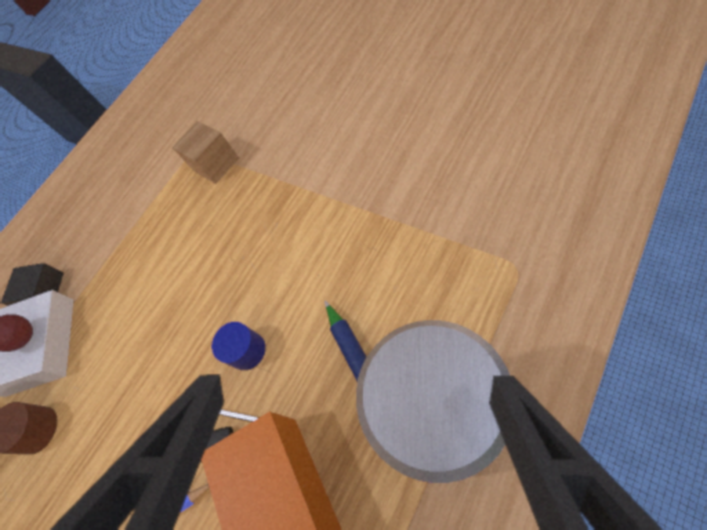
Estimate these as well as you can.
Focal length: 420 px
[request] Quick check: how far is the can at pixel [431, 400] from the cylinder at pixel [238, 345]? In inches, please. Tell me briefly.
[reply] They're about 7.2 inches apart.
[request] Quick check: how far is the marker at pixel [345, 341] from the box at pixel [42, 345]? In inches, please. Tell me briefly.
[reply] They're about 10.5 inches apart.
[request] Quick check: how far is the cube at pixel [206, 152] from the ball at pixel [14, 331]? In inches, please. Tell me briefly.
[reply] They're about 8.6 inches apart.
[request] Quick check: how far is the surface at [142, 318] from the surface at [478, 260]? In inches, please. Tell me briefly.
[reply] They're about 11.6 inches apart.
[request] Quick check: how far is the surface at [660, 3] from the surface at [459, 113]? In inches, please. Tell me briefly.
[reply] They're about 8.4 inches apart.
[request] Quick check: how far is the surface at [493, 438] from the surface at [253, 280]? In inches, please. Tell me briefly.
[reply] They're about 10.0 inches apart.
